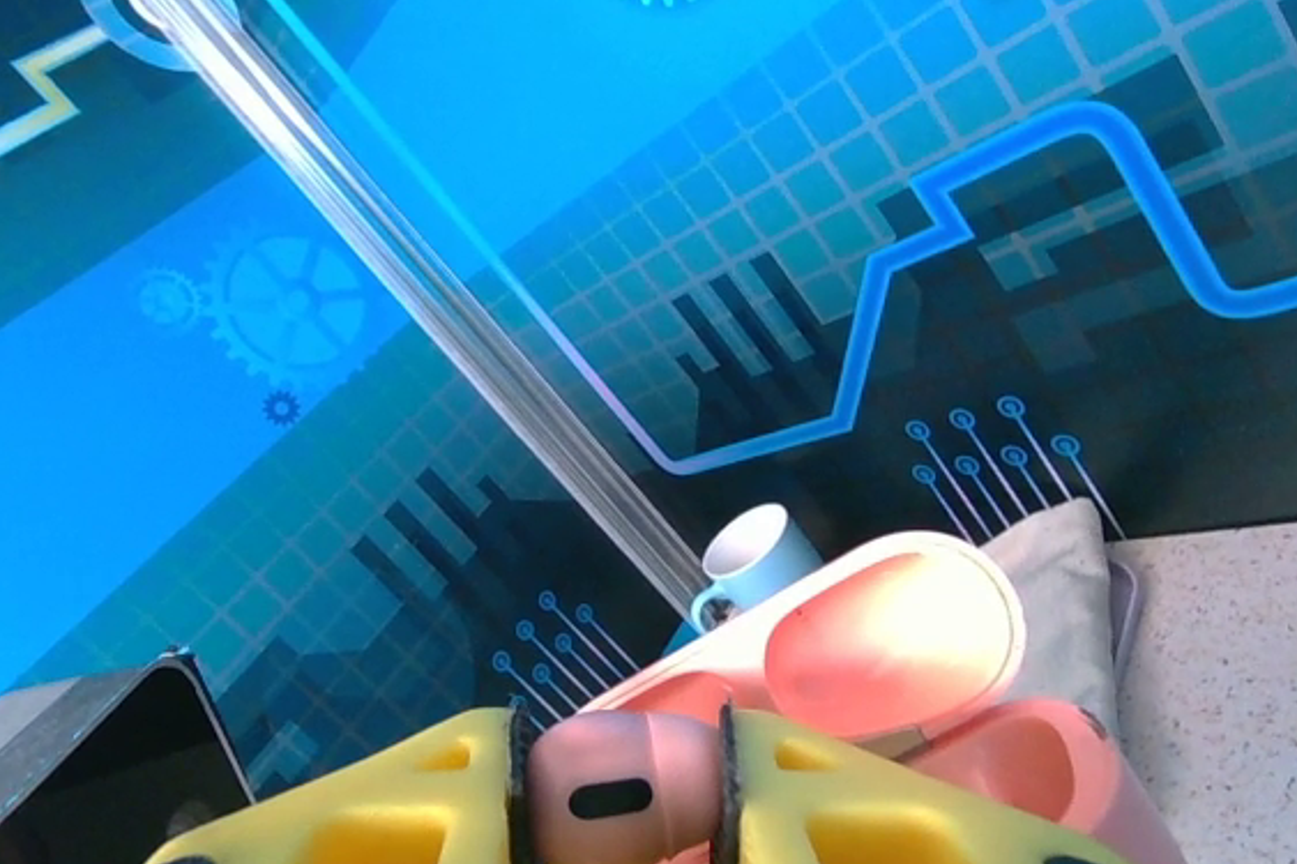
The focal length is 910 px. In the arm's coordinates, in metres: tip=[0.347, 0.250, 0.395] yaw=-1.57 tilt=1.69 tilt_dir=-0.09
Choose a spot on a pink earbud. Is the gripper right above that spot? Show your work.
Pink earbud: at (620, 782)
Going straight down, the gripper lands at: (624, 763)
Offset right in the image ≈ 0.003 m
Offset up in the image ≈ -0.010 m
Image right, in the arm's axes = (cos(yaw), sin(yaw)) = (cos(-1.57), sin(-1.57)) = (0.001, -1.000)
Image up, in the arm's axes = (-sin(yaw), cos(yaw)) = (1.000, 0.001)
Move = offset right × image right + offset up × image up = 0.003 × (0.001, -1.000) + (-0.010) × (1.000, 0.001) = (-0.010, -0.003) m
Target = tip + move = (0.347, 0.250) + (-0.010, -0.003) = (0.337, 0.247) m
Distance to move = √((-0.010)² + (-0.003)²) = 0.010 m
Lined up (within 0.02 m)? 0.010 < 0.02, so yes
